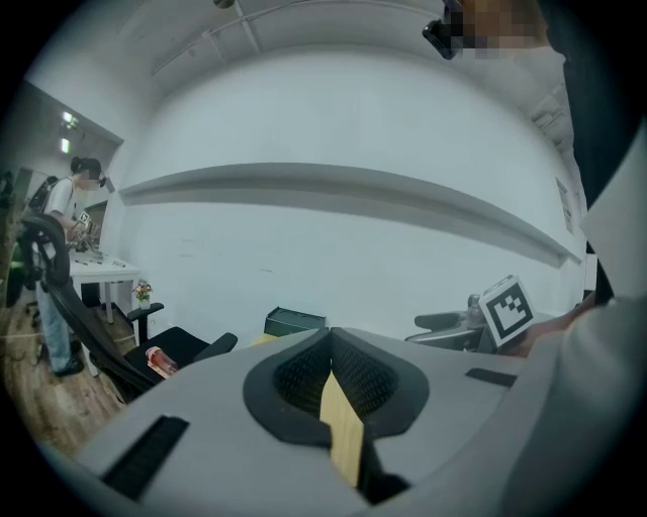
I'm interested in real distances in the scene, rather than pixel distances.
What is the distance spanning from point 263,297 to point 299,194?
57.3 cm

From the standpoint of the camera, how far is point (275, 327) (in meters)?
0.577

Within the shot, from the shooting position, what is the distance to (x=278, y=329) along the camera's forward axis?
1.887 ft

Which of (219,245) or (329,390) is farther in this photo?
(219,245)

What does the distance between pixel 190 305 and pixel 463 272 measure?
1663mm

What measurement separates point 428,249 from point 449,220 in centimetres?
23.0

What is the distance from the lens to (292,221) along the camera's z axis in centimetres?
75.9

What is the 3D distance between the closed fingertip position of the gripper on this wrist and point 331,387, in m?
0.389

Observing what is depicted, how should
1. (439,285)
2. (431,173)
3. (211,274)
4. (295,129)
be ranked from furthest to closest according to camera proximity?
(211,274) → (439,285) → (295,129) → (431,173)

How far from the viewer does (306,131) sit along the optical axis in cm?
61.0

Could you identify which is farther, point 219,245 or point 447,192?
point 219,245

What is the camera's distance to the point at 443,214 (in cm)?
70.6

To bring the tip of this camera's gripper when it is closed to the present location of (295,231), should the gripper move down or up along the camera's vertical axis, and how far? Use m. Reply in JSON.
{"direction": "up", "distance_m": 0.180}

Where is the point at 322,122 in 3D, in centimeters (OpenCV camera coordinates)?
(-1.2, -66.1, 60.7)

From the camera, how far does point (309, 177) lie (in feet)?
2.365

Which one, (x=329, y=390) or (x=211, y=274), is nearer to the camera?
(x=329, y=390)

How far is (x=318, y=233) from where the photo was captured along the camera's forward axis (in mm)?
745

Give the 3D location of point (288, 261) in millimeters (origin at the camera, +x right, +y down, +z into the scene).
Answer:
(-183, 21, 747)

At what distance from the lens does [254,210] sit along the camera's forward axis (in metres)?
0.781

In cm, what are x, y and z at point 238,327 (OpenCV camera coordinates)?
(-48.9, 39.8, 74.2)

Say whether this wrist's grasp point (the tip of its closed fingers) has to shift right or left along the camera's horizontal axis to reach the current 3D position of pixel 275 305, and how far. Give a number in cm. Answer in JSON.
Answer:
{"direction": "left", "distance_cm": 26.2}

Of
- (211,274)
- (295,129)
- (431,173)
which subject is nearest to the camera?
(431,173)

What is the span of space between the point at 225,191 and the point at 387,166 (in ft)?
2.996

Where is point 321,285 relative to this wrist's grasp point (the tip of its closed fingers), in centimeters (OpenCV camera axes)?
(-2.5, 8.4, 61.7)

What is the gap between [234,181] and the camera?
2.639ft

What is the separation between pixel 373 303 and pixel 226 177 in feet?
3.599

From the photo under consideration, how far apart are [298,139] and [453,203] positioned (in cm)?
86.4
